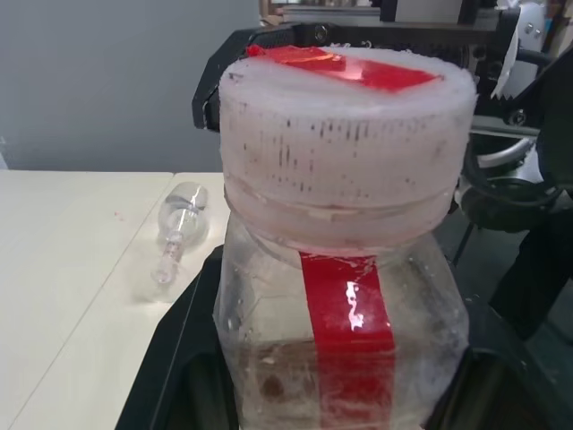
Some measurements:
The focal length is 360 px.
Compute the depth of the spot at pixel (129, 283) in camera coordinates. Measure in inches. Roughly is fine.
Close to 16in.

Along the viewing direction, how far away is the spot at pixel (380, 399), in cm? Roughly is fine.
That's 6cm.

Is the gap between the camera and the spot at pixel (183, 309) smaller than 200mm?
Yes

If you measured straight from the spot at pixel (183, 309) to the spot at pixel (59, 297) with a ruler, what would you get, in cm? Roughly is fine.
roughly 42cm

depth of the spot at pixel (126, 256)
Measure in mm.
About 457mm from the camera.

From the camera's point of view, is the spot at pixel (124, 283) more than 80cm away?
No

